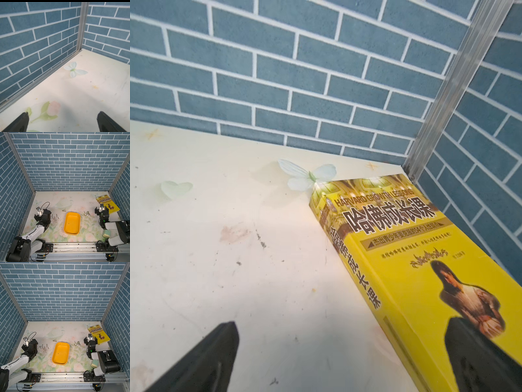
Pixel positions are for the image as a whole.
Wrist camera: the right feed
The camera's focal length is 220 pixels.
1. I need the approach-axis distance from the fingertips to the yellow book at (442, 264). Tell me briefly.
13.4 centimeters along the approach axis.
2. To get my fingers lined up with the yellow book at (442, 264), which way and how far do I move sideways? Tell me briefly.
About 12.0 centimeters right, I think.
